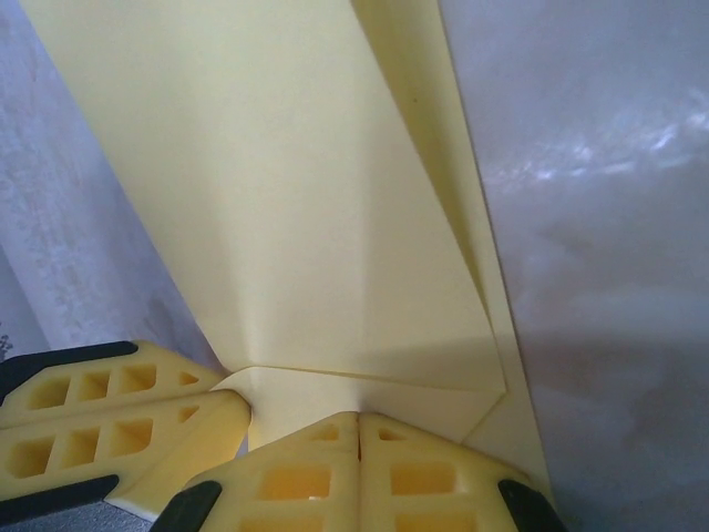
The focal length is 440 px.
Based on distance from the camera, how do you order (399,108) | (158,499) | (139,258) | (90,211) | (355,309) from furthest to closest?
(90,211)
(139,258)
(158,499)
(355,309)
(399,108)

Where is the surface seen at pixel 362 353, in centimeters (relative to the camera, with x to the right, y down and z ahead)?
(0.2, 1.6, 8.4)

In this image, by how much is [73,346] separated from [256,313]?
0.375 meters

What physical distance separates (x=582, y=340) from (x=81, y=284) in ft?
0.943

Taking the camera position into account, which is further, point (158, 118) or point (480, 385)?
point (158, 118)

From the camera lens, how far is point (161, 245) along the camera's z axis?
140 millimetres

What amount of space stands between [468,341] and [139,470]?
0.085m

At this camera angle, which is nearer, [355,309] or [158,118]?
[355,309]

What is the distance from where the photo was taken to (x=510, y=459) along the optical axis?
0.223 feet

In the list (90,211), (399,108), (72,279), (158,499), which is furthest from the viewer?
(72,279)

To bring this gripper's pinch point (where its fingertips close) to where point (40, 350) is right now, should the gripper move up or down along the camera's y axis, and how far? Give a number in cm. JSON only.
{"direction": "down", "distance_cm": 7.7}

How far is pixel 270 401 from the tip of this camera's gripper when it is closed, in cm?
3.6

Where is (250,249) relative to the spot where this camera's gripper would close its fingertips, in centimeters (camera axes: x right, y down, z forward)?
(-2.4, -4.0, 0.7)

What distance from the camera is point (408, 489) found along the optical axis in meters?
0.072

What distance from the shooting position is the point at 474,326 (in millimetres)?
63

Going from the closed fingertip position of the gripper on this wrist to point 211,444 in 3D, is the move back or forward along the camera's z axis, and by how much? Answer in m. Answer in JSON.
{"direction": "forward", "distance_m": 0.022}

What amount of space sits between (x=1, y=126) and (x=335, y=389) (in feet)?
0.960

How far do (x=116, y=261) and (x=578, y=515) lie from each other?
0.189 metres

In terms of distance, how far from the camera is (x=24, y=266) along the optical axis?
0.443m

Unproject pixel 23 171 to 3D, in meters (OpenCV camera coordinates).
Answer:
(-0.205, -0.061, 0.266)

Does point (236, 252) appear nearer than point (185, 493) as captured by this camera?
No

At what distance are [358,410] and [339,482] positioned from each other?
1.17 inches

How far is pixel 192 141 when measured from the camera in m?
0.100

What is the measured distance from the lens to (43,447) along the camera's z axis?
11.1 centimetres

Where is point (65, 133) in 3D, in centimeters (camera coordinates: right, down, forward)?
(-11.7, -5.6, 17.5)

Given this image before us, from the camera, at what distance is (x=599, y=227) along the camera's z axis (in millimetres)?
47

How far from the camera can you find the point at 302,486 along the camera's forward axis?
0.072 meters
